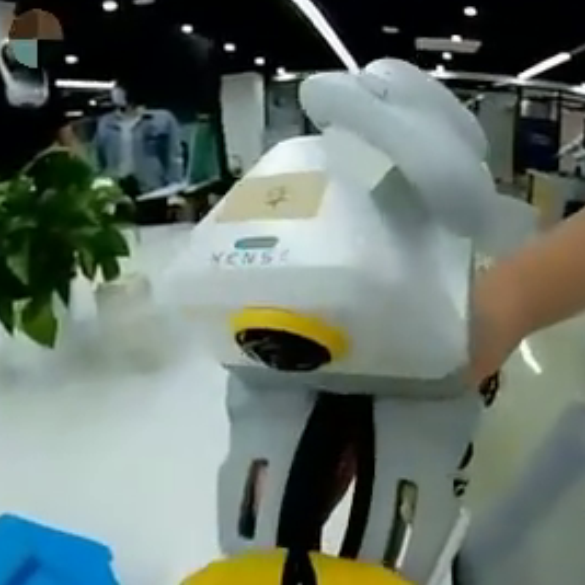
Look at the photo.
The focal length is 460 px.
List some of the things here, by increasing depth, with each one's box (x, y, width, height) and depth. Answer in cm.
- denim jacket: [92, 110, 92, 83], 218.5 cm
- black computer monitor: [513, 116, 46, 57], 465.8 cm

